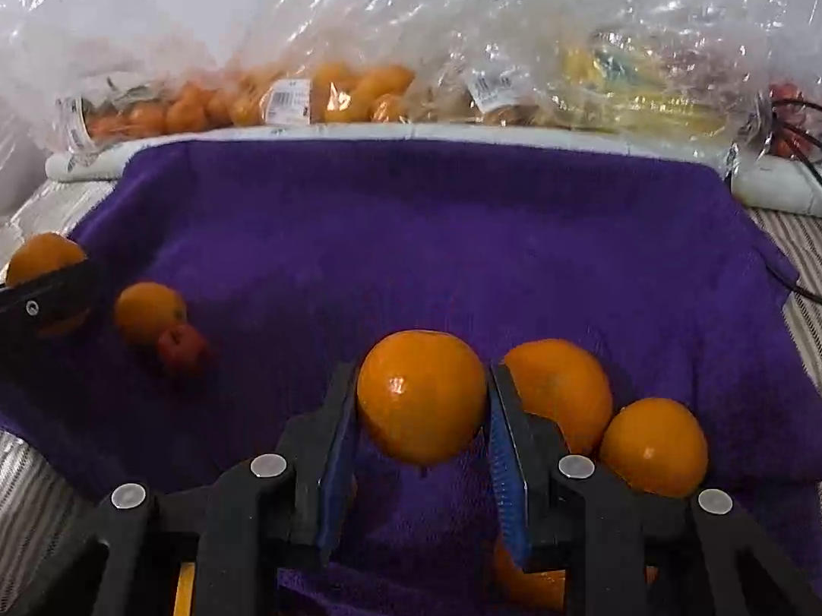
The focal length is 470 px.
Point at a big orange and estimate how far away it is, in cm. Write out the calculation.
Pixel: (419, 380)
Opposite edges: (357, 398), (485, 398)
Size in the image = 485 − 357 = 128 px
Physical size ≈ 2.9 cm
Distance from the camera = focal length × physical size / size in the image = 470 × 2.9 / 128 = 10.6 cm
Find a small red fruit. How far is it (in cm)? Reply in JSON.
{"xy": [183, 350], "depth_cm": 16.9}
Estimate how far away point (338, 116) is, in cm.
31.1
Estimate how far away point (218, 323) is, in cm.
20.1
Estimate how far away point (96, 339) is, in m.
0.194
